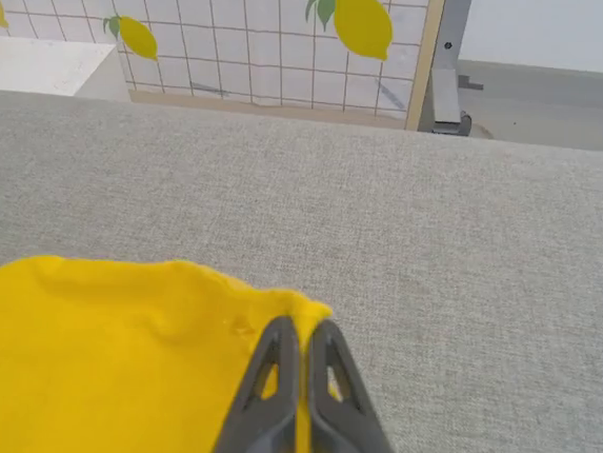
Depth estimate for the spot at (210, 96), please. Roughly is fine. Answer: 86 cm.
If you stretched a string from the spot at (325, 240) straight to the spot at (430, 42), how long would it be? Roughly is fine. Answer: 60 cm.
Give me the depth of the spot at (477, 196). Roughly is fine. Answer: 25 cm.
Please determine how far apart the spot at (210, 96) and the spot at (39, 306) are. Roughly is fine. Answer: 72 cm.
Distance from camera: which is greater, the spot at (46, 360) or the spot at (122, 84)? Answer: The spot at (122, 84).
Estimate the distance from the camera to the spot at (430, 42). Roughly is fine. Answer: 74 cm.
